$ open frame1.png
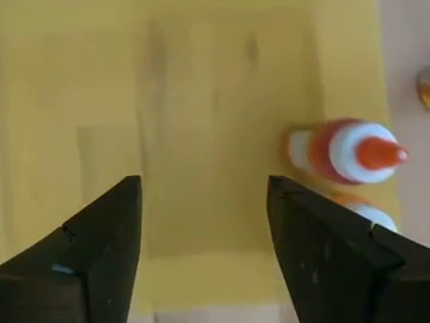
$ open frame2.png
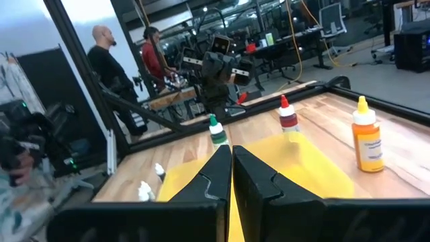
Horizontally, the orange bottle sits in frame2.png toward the right.
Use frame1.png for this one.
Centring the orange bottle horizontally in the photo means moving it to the left.
